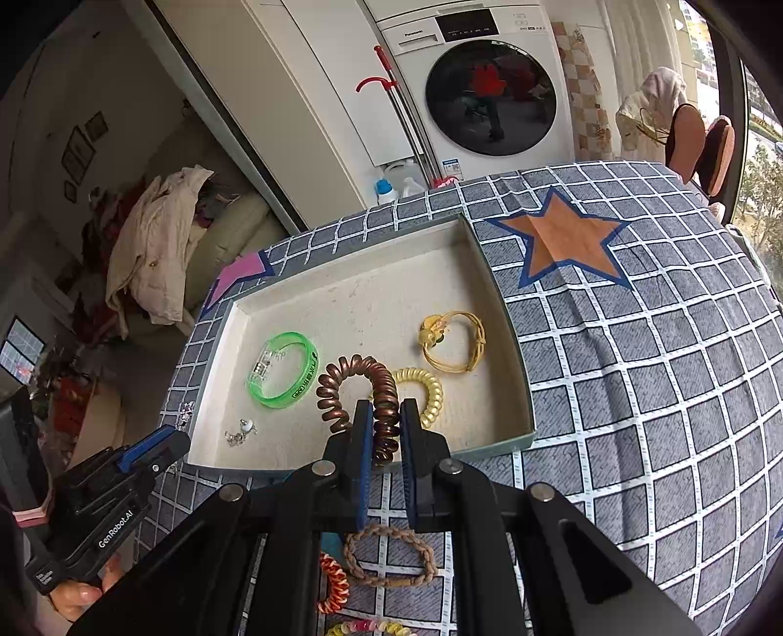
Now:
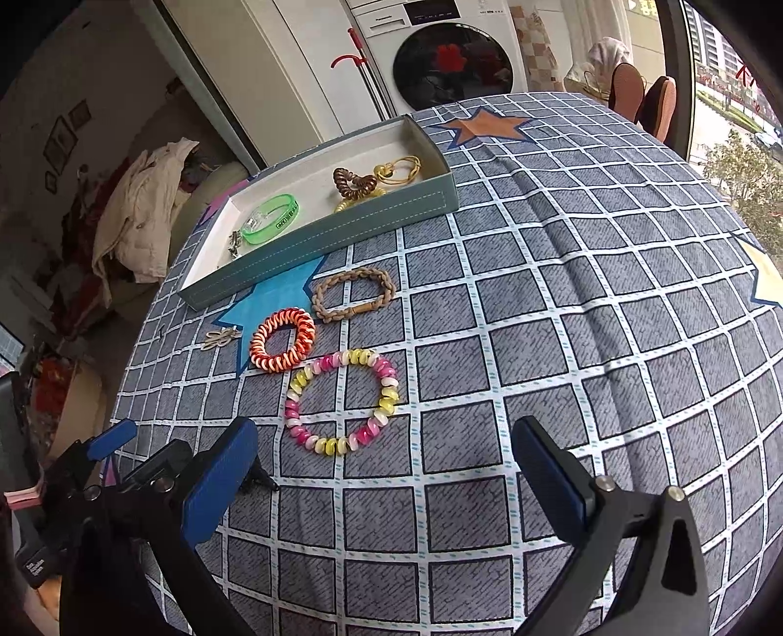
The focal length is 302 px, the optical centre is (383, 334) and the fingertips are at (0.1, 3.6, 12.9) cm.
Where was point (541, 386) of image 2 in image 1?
out of view
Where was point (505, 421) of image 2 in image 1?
out of view
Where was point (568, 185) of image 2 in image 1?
[666, 401]
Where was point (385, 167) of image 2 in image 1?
[435, 326]
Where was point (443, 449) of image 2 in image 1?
out of view
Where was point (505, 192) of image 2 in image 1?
[592, 416]
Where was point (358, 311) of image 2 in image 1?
[396, 583]
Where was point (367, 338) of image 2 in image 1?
[404, 610]
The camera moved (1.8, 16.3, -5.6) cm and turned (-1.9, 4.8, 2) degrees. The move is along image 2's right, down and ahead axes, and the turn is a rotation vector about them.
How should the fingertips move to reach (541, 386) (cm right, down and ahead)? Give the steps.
Same point in image 1: out of view, so can't triangulate
Depth ≈ 13.5 cm
Right of the camera ≈ 7.9 cm
Down from the camera ≈ 2.6 cm
From the fingertips = (right, down, depth) − fingertips = (7.9, 2.6, 13.5) − (0.1, 3.6, 12.9) = (7.8, -1.0, 0.6) cm
Between the fingers? no
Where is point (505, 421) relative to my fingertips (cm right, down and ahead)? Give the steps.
Same point in image 1: out of view, so can't triangulate
Depth ≈ 13.3 cm
Right of the camera ≈ 5.9 cm
Down from the camera ≈ 4.2 cm
From the fingertips = (right, down, depth) − fingertips = (5.9, 4.2, 13.3) − (0.1, 3.6, 12.9) = (5.8, 0.6, 0.4) cm
Between the fingers? no
